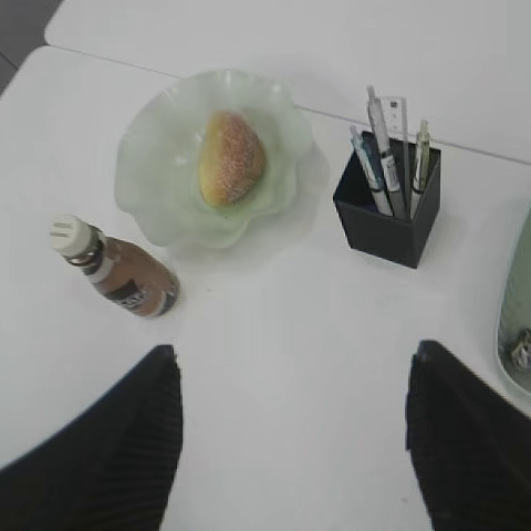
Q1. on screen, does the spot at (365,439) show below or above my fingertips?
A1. below

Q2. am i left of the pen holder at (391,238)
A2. yes

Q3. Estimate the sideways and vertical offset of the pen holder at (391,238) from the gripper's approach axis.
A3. 9.5 cm right, 12.2 cm down

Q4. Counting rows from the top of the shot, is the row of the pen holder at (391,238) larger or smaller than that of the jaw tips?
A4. smaller

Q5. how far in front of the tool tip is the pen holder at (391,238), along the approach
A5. approx. 34.1 cm

